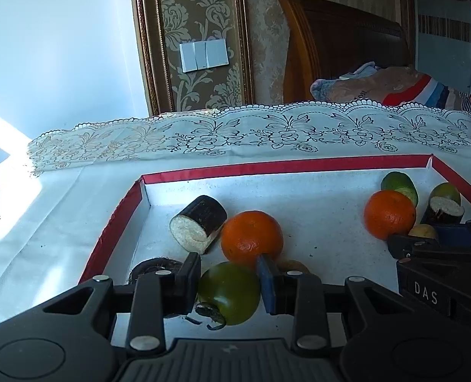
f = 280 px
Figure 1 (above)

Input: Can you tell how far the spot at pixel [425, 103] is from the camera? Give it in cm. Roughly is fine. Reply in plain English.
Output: Its depth is about 118 centimeters.
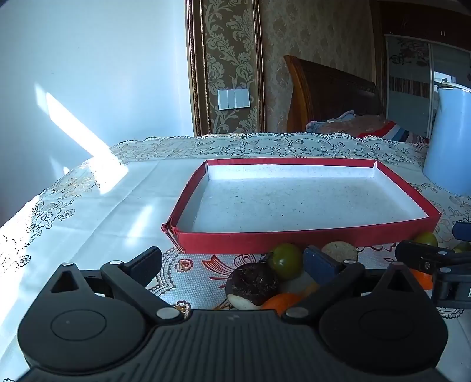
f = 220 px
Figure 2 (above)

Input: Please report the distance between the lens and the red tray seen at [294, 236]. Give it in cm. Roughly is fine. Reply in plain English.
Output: It's 19 centimeters away.
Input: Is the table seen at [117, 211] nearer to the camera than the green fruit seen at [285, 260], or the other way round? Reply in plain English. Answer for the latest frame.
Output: Going with the green fruit.
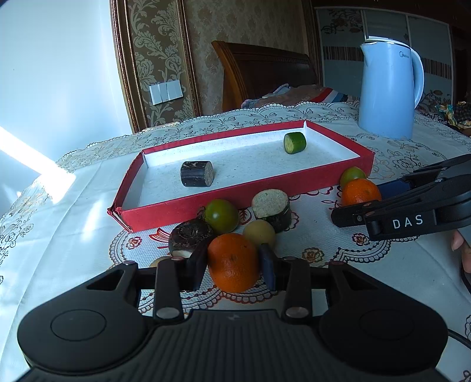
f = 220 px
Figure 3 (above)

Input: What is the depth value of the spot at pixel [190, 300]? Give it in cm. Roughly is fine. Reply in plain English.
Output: 15 centimeters.
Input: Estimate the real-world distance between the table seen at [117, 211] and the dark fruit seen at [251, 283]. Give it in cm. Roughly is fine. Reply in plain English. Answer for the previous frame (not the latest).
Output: I get 23 centimeters.
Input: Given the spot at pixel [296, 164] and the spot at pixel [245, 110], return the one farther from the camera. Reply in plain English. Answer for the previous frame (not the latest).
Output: The spot at pixel [245, 110] is the more distant one.
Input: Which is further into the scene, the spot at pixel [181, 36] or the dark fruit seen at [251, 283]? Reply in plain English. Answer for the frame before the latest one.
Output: The spot at pixel [181, 36] is deeper.
